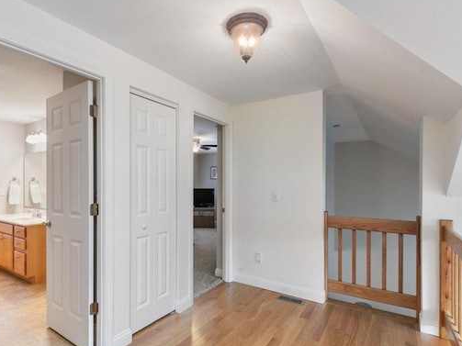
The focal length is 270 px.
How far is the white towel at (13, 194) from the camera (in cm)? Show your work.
Opposite edges: (15, 180), (14, 205)
True size ~ 40.7 cm
Size in pixels = sqrt((15 - 14)**2 + (205 - 180)**2) = 25 px
Distance from the camera = focal length * true size / size in pixels = 270 * 40.7 / 25 = 439.6 cm
